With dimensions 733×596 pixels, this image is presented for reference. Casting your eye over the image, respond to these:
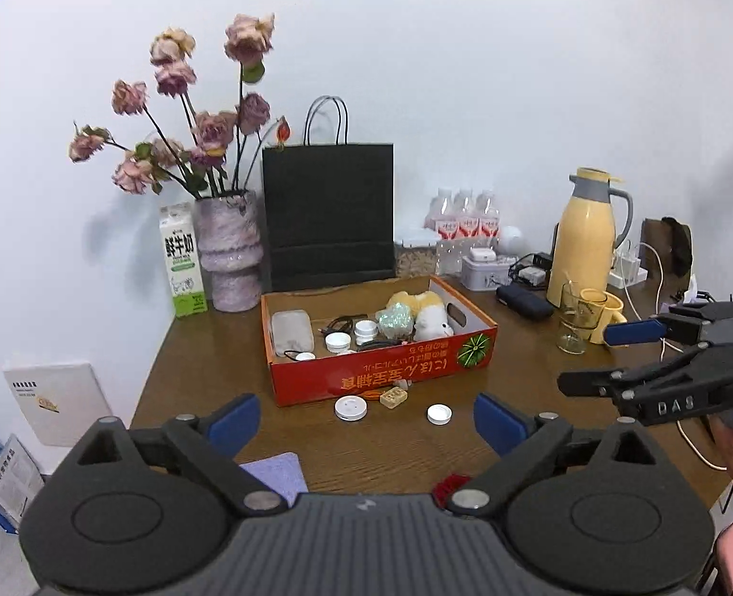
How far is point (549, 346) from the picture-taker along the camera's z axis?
1.887 feet

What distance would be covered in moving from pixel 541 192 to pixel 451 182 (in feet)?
0.965

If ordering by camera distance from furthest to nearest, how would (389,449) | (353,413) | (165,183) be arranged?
(165,183) → (353,413) → (389,449)

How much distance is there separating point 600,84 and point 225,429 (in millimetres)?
1270

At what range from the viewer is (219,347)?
1.909ft

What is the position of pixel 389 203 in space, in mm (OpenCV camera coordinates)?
(46, -189, 694)

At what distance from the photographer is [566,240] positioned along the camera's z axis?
0.668 metres

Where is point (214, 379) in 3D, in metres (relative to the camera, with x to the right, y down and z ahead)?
(-0.232, 0.123, 0.499)

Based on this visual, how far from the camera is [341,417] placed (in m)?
0.428

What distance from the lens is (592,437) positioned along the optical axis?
0.078 m

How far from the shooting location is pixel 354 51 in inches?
25.52

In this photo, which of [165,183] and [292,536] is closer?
[292,536]

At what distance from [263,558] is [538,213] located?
1052 mm

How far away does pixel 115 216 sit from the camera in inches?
26.03

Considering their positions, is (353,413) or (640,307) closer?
(353,413)

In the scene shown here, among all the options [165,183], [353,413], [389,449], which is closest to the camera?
[389,449]

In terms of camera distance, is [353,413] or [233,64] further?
[233,64]

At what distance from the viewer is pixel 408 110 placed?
0.732m

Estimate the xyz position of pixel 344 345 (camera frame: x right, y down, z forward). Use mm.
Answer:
(-35, 76, 566)

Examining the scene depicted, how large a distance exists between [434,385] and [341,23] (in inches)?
29.82

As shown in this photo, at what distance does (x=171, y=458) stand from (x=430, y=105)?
846mm

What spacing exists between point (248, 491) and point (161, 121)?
2.665 feet

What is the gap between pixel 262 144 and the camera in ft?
2.261
